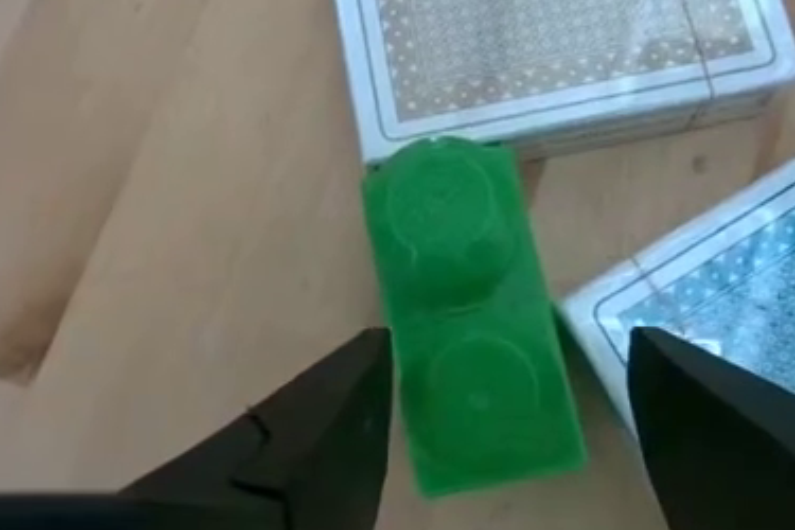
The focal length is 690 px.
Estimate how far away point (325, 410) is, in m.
0.074
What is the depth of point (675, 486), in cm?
8.9
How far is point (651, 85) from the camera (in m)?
0.138
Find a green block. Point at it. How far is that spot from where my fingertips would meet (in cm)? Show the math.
Where the fingertips would meet: at (508, 356), depth ≈ 10.9 cm
Green block: at (488, 405), depth ≈ 11.1 cm
Forward = object depth - fingertip depth = 11.1 - 10.9 = 0.2 cm
Right of the fingertips ≈ -0.3 cm
Down from the fingertips ≈ 0.8 cm
Straight-line distance = √(forward² + right² + down²) = √(0.2² + (-0.3)² + 0.8²) = 0.9 cm
